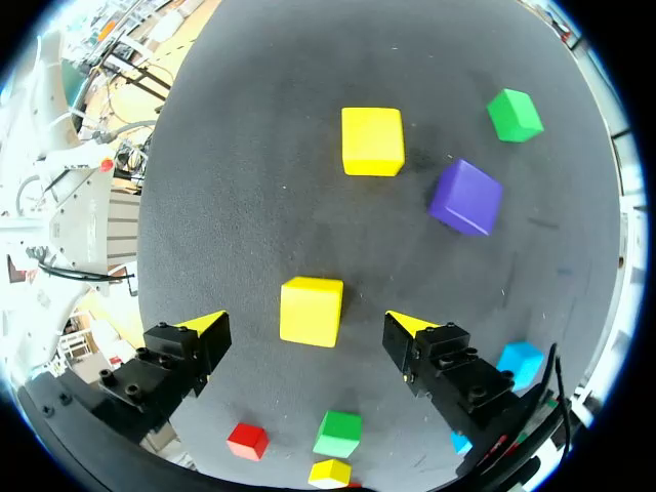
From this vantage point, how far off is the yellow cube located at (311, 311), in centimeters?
roughly 10.2 cm
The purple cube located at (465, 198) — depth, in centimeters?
roughly 8.5 cm
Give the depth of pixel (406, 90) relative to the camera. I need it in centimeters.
roughly 11.4 cm
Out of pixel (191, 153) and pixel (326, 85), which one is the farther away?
pixel (191, 153)
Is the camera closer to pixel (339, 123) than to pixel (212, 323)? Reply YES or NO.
NO
